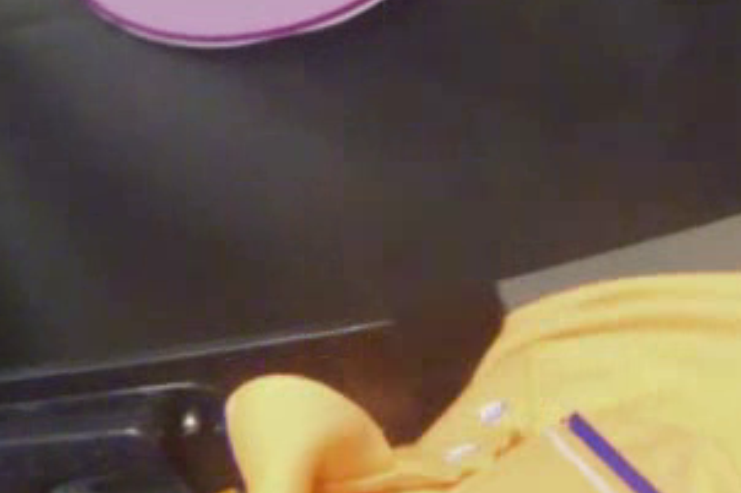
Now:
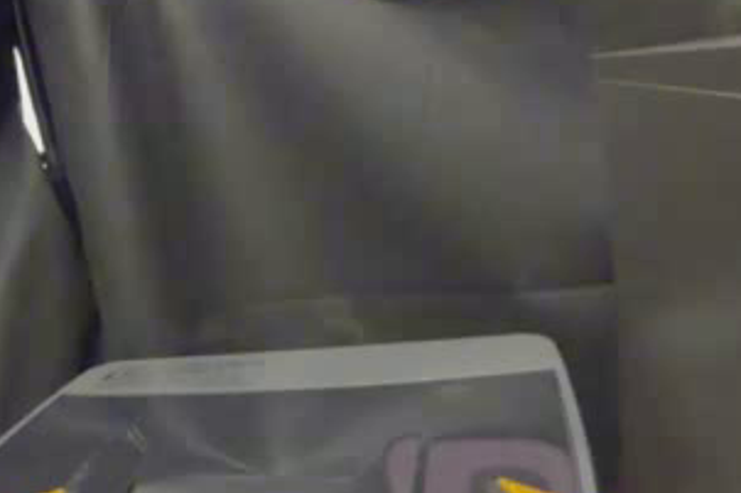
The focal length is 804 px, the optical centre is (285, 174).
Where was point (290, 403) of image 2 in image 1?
out of view
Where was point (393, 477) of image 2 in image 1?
out of view
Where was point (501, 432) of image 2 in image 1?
out of view
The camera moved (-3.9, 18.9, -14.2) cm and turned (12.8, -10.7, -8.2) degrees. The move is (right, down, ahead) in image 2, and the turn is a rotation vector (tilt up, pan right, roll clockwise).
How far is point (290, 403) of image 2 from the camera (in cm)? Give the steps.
In image 1: out of view, so can't triangulate
Depth ~ 48.9 cm
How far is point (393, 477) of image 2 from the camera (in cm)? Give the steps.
In image 1: out of view, so can't triangulate
Depth ~ 42.6 cm
